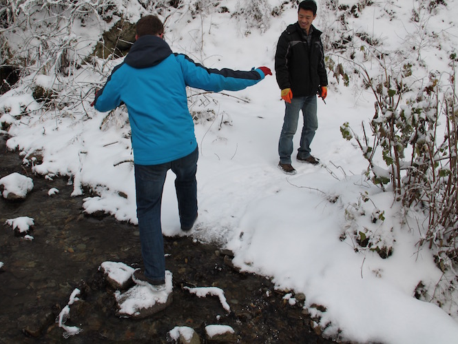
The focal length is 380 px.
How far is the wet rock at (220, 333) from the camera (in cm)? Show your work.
Edges: (205, 333), (235, 333)
Physical size: about 20.8 cm
Size in the image = 235 - 205 = 30 px
Depth = focal length * physical size / size in the image = 380 * 20.8 / 30 = 263.5 cm
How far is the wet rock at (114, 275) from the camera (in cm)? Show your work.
Edges: (98, 269), (135, 269)
Physical size: about 30.1 cm
Size in the image = 135 - 98 = 37 px
Depth = focal length * physical size / size in the image = 380 * 30.1 / 37 = 309.1 cm
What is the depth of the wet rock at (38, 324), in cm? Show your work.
Edges: (51, 311), (27, 335)
Physical size: about 24.7 cm
Size in the image = sqrt((51 - 27)^2 + (335 - 311)^2) = 34 px
Depth = focal length * physical size / size in the image = 380 * 24.7 / 34 = 276.1 cm
